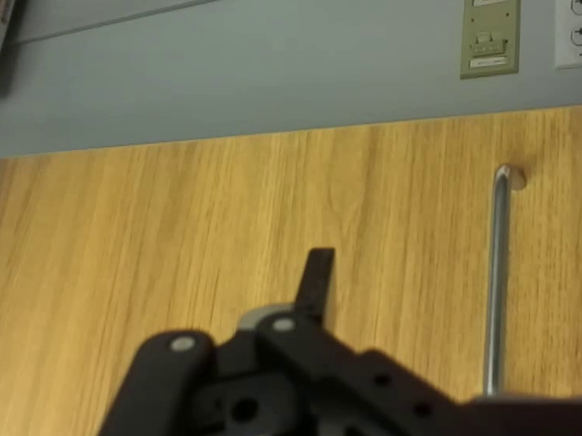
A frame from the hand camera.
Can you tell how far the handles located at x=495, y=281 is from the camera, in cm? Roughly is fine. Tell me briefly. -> The camera is 24 cm from the handles located at x=495, y=281.
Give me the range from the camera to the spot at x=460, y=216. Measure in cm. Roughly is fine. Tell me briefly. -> 27 cm from the camera.
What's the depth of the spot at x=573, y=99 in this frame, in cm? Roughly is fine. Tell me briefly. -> That's 59 cm.
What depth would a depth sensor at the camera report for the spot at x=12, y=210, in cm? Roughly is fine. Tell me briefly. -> Maybe 48 cm.
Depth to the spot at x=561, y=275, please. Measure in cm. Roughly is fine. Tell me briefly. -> It's roughly 24 cm from the lens.
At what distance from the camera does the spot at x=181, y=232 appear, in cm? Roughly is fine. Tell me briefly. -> 38 cm or so.
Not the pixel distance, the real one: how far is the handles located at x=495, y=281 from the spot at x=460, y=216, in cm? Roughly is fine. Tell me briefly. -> It comes to 4 cm.
